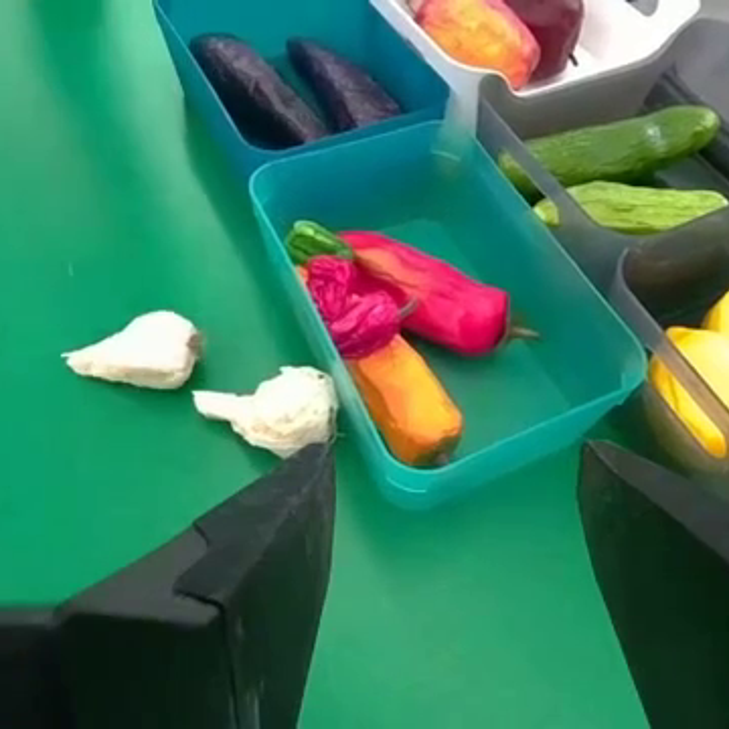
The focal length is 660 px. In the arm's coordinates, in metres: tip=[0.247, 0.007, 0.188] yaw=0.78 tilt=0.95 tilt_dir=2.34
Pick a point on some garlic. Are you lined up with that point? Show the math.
Garlic: at (146, 357)
Where the gripper would land if lowered straight down: (412, 670)
Offset right in the image: about -0.129 m
Offset up in the image: about 0.133 m
Image right, in the arm's axes = (cos(yaw), sin(yaw)) = (cos(0.78), sin(0.78)) = (0.711, 0.703)
Image up, in the arm's axes = (-sin(yaw), cos(yaw)) = (-0.703, 0.711)
Move = offset right * image right + offset up * image up = -0.129 * (0.711, 0.703) + 0.133 * (-0.703, 0.711) = (-0.185, 0.004) m
New position = tip + move = (0.247, 0.007) + (-0.185, 0.004) = (0.062, 0.011) m
Distance to move = sqrt((-0.185)^2 + 0.004^2) = 0.185 m
Lined up (within 0.02 m)? 0.185 >= 0.02, so no
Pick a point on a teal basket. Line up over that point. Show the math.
Teal basket: at (533, 391)
Where the gripper would land if lowered straight down: (412, 670)
Offset right in the image: about 0.065 m
Offset up in the image: about 0.135 m
Image right, in the arm's axes = (cos(yaw), sin(yaw)) = (cos(0.78), sin(0.78)) = (0.711, 0.703)
Image up, in the arm's axes = (-sin(yaw), cos(yaw)) = (-0.703, 0.711)
Move = offset right * image right + offset up * image up = 0.065 * (0.711, 0.703) + 0.135 * (-0.703, 0.711) = (-0.049, 0.142) m
New position = tip + move = (0.247, 0.007) + (-0.049, 0.142) = (0.198, 0.149) m
Distance to move = sqrt((-0.049)^2 + 0.142^2) = 0.150 m
Lined up before the move (within 0.02 m)? 0.150 >= 0.02, so no
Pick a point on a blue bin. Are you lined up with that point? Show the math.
Blue bin: at (375, 41)
Where the gripper would land if lowered straight down: (412, 670)
Offset right in the image: about -0.023 m
Offset up in the image: about 0.362 m
Image right, in the arm's axes = (cos(yaw), sin(yaw)) = (cos(0.78), sin(0.78)) = (0.711, 0.703)
Image up, in the arm's axes = (-sin(yaw), cos(yaw)) = (-0.703, 0.711)
Move = offset right * image right + offset up * image up = -0.023 * (0.711, 0.703) + 0.362 * (-0.703, 0.711) = (-0.271, 0.241) m
New position = tip + move = (0.247, 0.007) + (-0.271, 0.241) = (-0.024, 0.248) m
Distance to move = sqrt((-0.271)^2 + 0.241^2) = 0.363 m
Lined up (within 0.02 m)? 0.363 >= 0.02, so no
